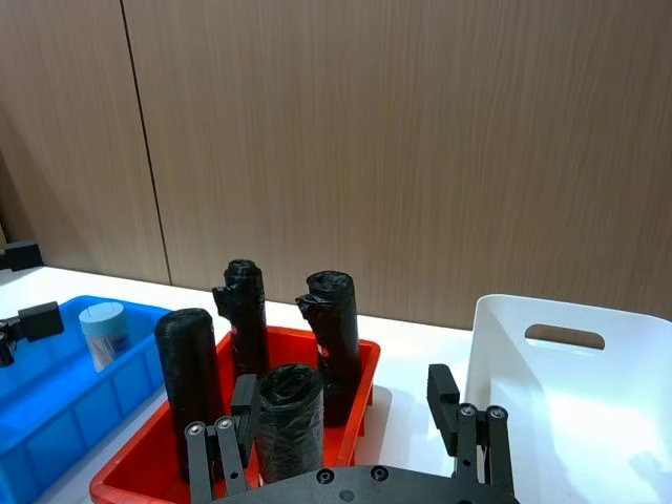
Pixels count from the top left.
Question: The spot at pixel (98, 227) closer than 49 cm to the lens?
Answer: No

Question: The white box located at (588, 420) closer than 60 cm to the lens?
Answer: Yes

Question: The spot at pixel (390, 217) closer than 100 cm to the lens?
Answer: Yes

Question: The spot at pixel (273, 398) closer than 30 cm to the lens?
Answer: Yes

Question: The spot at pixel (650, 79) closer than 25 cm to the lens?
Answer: No

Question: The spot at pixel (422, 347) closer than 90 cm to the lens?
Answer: Yes

